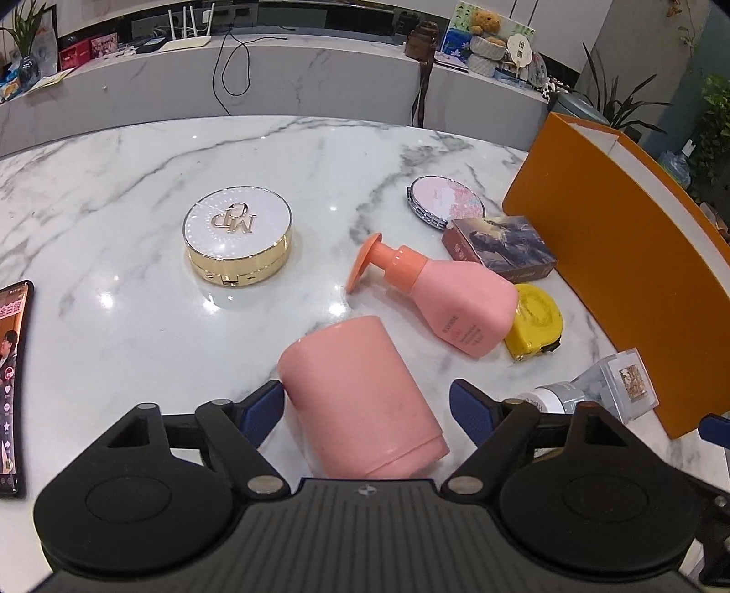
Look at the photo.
The z-distance from the camera to the pink pump bottle near (452,306) is 19.0 cm.
Along the camera's viewing axis, the point at (427,196) is 28.2 cm out.
Seen from the camera, the pink cup near (361,392) lies at a depth of 13.1 cm.
Of the point at (223,197) and the point at (269,60), the lower depth value goes to the point at (223,197).
From the pink pump bottle near (452,306) to the point at (308,293) it is 9.1 cm.
